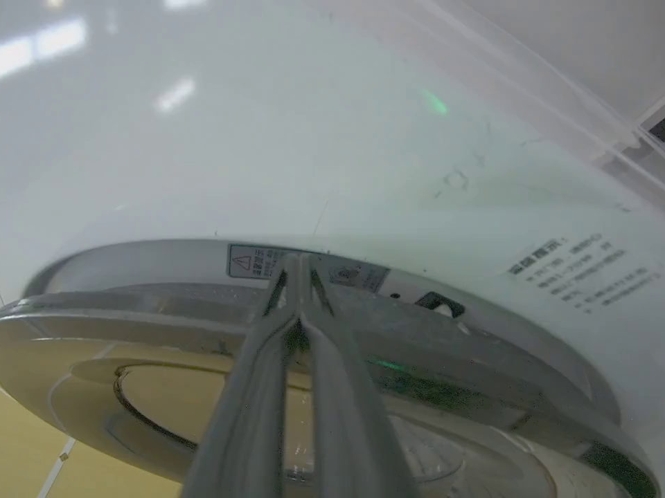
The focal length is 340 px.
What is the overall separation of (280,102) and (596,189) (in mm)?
99

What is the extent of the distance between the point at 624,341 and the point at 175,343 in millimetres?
188

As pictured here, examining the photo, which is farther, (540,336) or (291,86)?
(540,336)

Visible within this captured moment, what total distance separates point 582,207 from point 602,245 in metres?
0.02

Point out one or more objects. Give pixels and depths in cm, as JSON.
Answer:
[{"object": "washing machine door", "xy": [80, 322], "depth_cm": 12.1}]

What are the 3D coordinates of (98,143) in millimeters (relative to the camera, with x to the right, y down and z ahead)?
(-83, -38, 112)

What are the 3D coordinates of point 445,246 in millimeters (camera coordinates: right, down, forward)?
(41, -1, 129)

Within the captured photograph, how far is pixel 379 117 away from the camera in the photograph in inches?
3.83

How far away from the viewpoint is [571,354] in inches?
6.44

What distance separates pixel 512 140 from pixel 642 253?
0.07 meters

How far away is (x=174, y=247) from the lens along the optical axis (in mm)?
145

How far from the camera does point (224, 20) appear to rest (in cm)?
8.3

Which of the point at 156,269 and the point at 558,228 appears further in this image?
the point at 156,269

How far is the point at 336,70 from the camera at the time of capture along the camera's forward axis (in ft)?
0.29

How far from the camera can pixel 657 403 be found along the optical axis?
19.1 centimetres

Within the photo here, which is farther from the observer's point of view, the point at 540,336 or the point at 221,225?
the point at 540,336

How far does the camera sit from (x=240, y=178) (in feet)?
0.38

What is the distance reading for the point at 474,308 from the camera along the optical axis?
149mm
